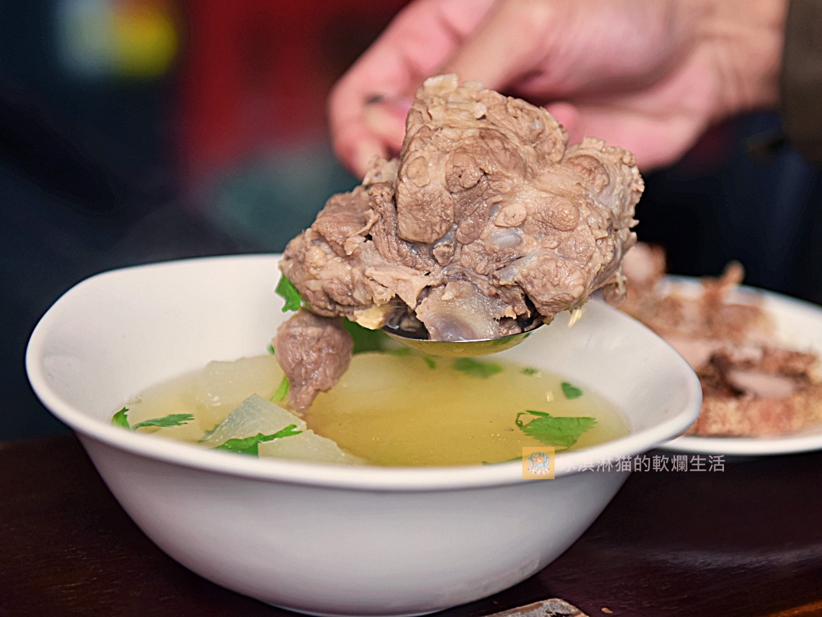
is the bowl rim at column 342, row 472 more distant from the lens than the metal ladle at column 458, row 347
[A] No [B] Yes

[A] No

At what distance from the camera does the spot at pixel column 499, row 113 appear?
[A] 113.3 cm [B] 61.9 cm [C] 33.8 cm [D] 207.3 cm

[C] 33.8 cm

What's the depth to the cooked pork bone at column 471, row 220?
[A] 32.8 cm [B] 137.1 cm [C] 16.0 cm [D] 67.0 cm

[A] 32.8 cm

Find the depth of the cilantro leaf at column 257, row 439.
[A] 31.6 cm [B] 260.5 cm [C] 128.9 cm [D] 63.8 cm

[A] 31.6 cm

